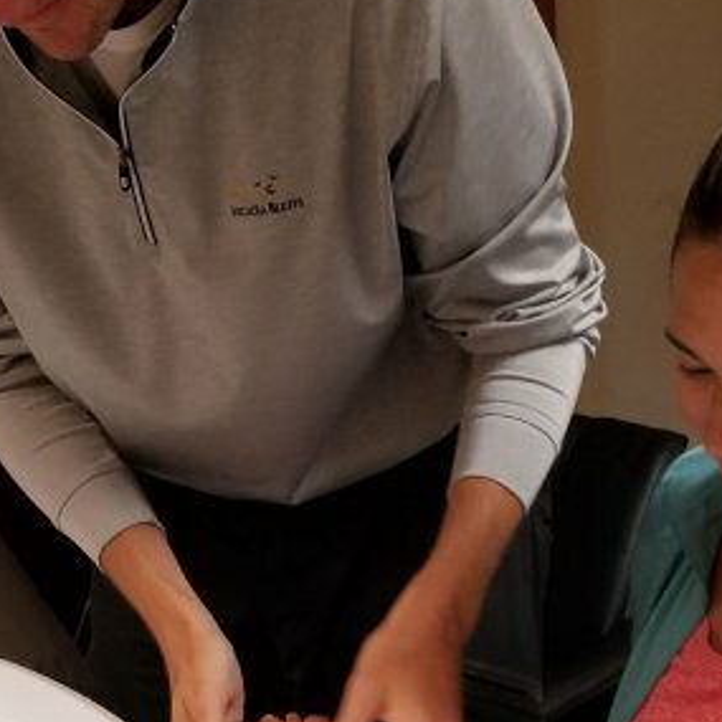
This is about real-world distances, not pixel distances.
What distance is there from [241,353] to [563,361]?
283mm

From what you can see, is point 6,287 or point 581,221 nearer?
point 6,287

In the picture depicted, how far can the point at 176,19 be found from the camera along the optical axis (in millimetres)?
1177

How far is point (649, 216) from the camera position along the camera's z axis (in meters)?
2.78

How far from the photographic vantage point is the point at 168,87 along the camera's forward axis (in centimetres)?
121

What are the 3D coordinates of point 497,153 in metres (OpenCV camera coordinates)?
(0.11, -0.17, 1.23)

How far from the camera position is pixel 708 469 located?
4.19 feet

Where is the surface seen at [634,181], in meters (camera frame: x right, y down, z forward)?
(0.52, -0.34, 2.78)

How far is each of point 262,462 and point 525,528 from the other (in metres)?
0.31

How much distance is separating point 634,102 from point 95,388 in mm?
1640

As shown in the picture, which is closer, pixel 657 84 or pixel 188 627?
pixel 188 627

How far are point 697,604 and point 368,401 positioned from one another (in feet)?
1.21

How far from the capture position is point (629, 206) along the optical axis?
281 centimetres

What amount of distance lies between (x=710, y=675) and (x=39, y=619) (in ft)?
6.18

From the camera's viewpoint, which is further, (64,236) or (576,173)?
(576,173)

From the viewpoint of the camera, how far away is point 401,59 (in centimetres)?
118

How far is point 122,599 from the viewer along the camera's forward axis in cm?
149

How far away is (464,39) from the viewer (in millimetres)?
1180

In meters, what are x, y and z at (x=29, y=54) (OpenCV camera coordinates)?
(-0.28, -0.26, 1.25)

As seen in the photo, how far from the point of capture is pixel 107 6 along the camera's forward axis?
1.08m

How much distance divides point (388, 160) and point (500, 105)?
0.10 meters
